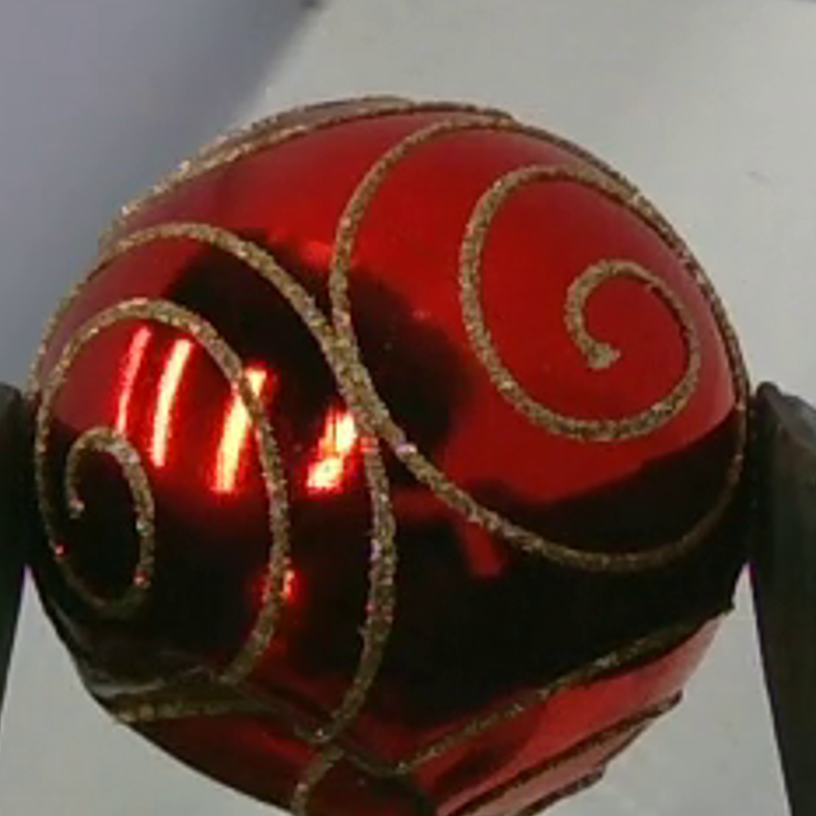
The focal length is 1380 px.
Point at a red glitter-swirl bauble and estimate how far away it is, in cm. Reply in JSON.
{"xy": [386, 404], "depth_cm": 11.5}
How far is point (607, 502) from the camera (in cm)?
12.1
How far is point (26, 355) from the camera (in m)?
0.883
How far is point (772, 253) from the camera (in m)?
0.644
